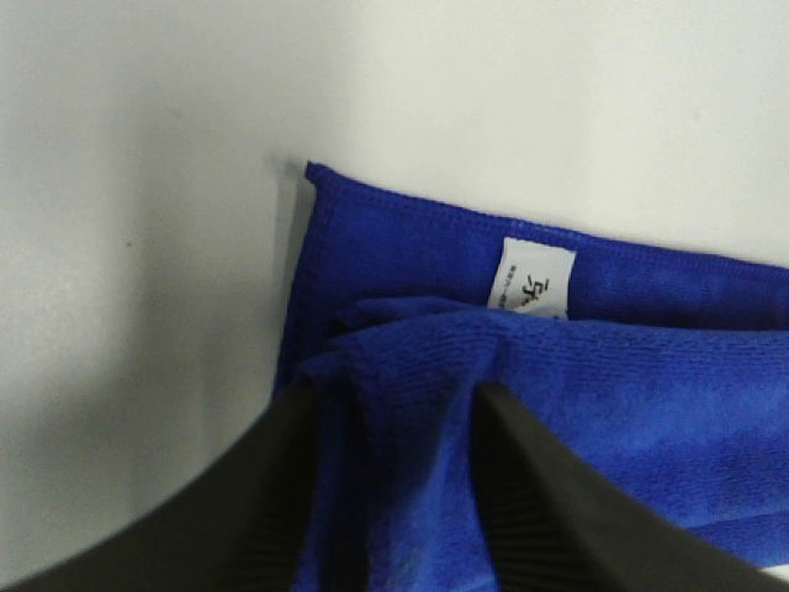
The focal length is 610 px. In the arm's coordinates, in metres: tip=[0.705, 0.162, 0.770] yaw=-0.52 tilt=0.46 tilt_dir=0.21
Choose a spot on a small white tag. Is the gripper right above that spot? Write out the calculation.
Small white tag: pixel (536, 278)
Going straight down, the gripper lands at: (391, 429)
Error right in the image ≈ 0.056 m
Error up in the image ≈ 0.026 m
Image right, in the arm's axes = (cos(yaw), sin(yaw)) = (cos(-0.52), sin(-0.52)) = (0.868, -0.497)
Image up, in the arm's axes = (-sin(yaw), cos(yaw)) = (0.497, 0.868)
Move = error right · image right + error up · image up = 0.056 · (0.868, -0.497) + 0.026 · (0.497, 0.868) = (0.062, -0.005) m
Goal = tip + move = (0.705, 0.162) + (0.062, -0.005) = (0.767, 0.157) m
Distance to move = √(0.062² + (-0.005)²) = 0.062 m
Lined up (within 0.02 m)? 0.062 ≥ 0.02, so no
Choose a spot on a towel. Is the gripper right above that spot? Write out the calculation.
Towel: pixel (641, 407)
Going straight down, the gripper lands at: (391, 429)
Error right in the image ≈ 0.077 m
Error up in the image ≈ -0.007 m, ignoring height (the point only appears above the landing spot because of the viewpoint)
Image right, in the arm's axes = (cos(yaw), sin(yaw)) = (cos(-0.52), sin(-0.52)) = (0.868, -0.497)
Image up, in the arm's axes = (-sin(yaw), cos(yaw)) = (0.497, 0.868)
Move = error right · image right + error up · image up = 0.077 · (0.868, -0.497) + (-0.007) · (0.497, 0.868) = (0.063, -0.044) m
Goal = tip + move = (0.705, 0.162) + (0.063, -0.044) = (0.768, 0.118) m
Distance to move = √(0.063² + (-0.044)²) = 0.077 m
Lined up (within 0.02 m)? 0.077 ≥ 0.02, so no
